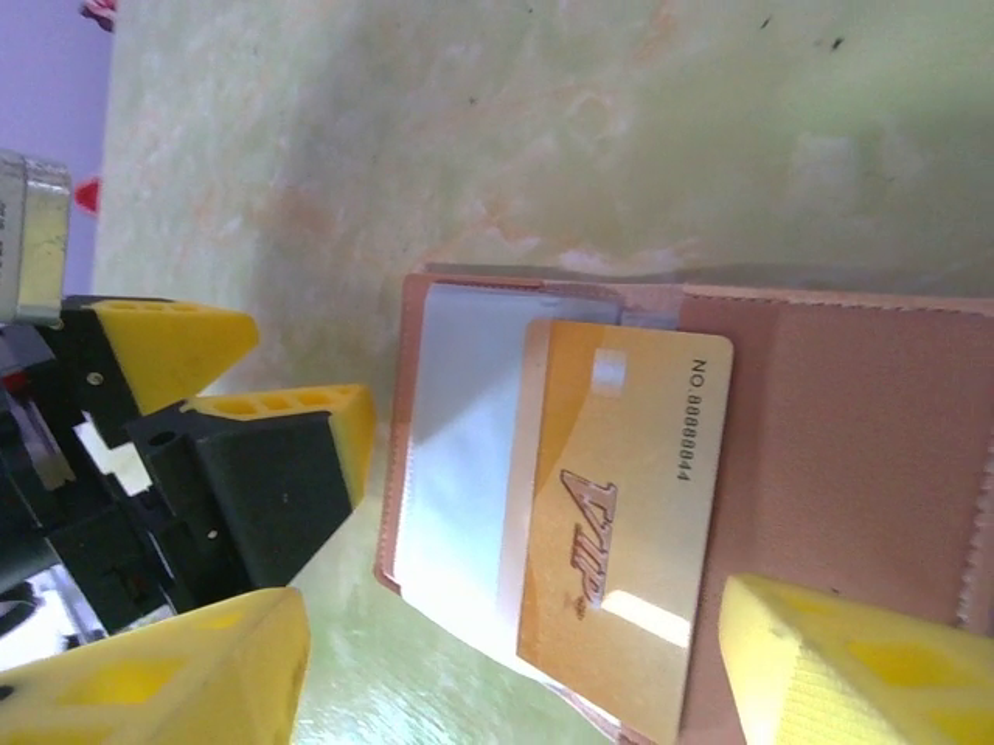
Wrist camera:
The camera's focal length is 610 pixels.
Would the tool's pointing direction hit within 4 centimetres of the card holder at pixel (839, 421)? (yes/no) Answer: no
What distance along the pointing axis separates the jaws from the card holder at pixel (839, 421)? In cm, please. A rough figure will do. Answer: about 3 centimetres
